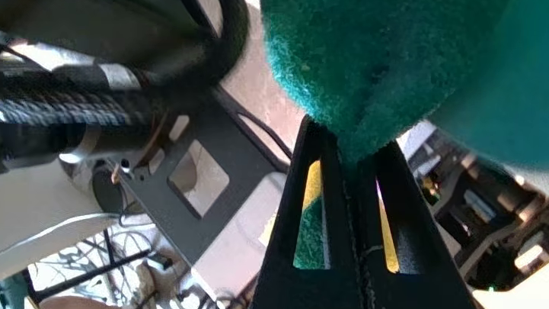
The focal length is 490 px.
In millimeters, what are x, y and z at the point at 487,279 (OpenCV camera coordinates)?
(471, 276, 1069)

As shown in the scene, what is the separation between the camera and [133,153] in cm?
48.0

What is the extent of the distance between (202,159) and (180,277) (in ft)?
6.380

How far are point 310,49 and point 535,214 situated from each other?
1.066 m

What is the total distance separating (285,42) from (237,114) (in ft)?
1.167

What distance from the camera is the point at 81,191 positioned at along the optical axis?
186.2 cm

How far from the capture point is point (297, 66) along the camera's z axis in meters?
0.103

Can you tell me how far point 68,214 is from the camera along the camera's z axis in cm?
174.4

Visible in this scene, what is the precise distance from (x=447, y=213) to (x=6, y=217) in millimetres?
1324

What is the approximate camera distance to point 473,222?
982 mm

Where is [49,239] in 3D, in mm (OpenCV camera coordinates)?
(-740, 280, 1651)

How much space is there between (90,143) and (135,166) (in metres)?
0.081

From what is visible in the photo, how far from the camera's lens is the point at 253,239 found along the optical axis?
0.441 m

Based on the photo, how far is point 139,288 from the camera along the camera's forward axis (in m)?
2.361

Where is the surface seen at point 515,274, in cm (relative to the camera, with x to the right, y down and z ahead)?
(51.7, 25.6, 103.0)

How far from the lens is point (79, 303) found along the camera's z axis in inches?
84.33

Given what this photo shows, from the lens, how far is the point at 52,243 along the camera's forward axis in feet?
5.487

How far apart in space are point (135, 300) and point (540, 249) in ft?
6.238
